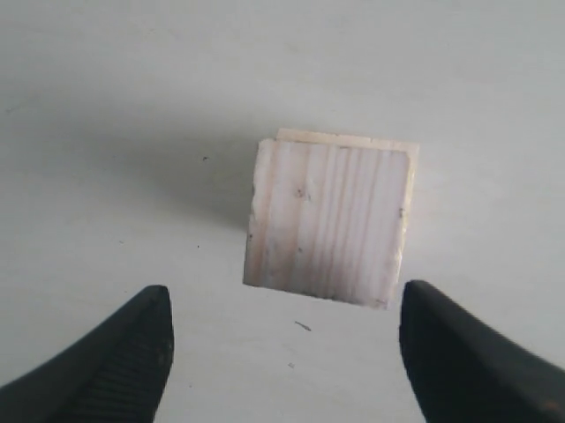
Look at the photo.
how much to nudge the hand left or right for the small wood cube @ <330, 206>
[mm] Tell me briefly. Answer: Looks like 14 mm right.
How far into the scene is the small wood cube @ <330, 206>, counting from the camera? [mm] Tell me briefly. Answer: Estimated at 136 mm.
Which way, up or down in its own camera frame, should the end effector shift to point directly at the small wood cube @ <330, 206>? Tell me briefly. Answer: Up in the wrist-cam view.
